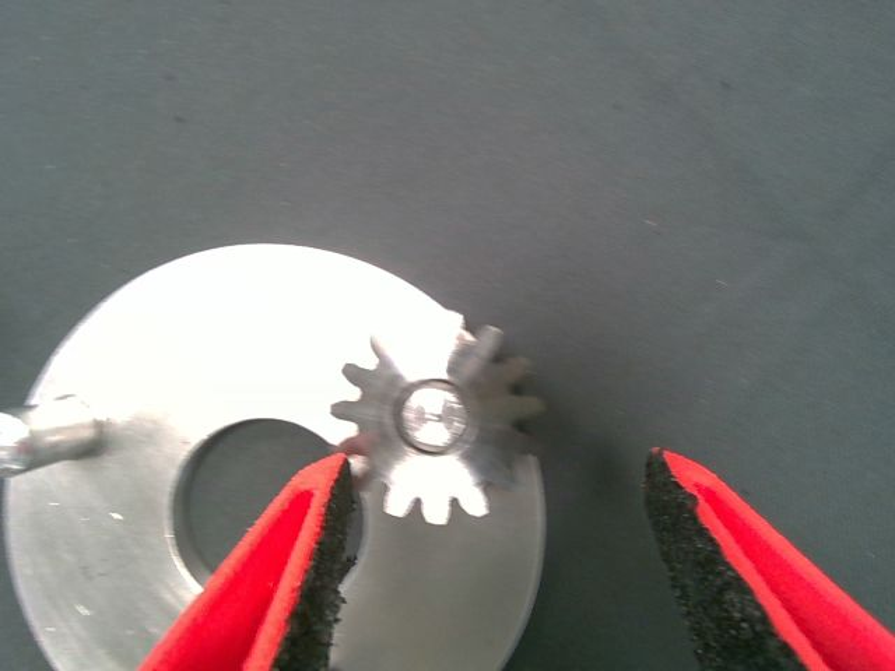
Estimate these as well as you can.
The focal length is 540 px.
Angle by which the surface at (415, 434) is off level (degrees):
6
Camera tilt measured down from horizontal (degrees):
88
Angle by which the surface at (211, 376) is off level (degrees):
1
